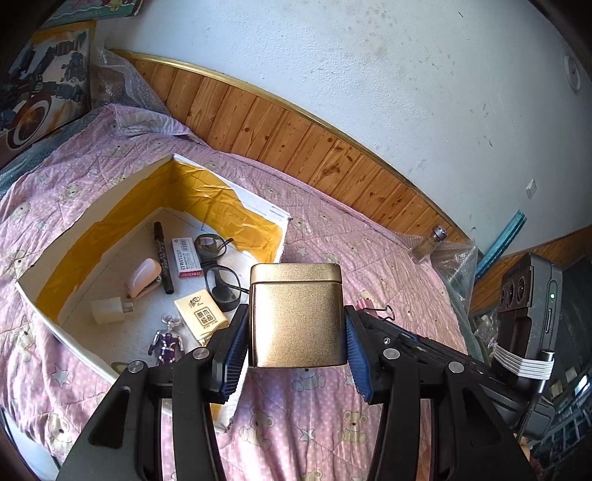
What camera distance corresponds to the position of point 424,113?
1.807ft

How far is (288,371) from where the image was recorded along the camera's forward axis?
11.82 inches

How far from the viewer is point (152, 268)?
25.4 centimetres

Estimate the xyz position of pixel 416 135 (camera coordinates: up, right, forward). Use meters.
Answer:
(0.383, 0.398, 0.609)

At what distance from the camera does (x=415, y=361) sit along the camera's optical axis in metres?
0.069

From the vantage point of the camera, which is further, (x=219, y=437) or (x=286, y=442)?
(x=286, y=442)

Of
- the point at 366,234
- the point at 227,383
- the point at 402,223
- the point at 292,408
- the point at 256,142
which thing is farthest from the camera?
the point at 402,223

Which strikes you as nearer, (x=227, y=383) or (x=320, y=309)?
(x=227, y=383)

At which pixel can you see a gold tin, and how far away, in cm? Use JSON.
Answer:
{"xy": [296, 315], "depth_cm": 10.3}

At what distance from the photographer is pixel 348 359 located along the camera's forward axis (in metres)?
0.097

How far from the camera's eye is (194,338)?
26.1 cm

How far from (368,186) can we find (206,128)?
0.570 metres

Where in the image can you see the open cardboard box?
(93, 218)

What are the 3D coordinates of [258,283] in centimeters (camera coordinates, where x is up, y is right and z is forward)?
(-1.6, -1.8, 11.0)

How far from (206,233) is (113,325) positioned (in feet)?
0.758

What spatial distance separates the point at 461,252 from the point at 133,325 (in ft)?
4.079

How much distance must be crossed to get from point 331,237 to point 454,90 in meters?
0.675

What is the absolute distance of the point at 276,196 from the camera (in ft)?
2.034

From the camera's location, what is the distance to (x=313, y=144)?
2.115 feet
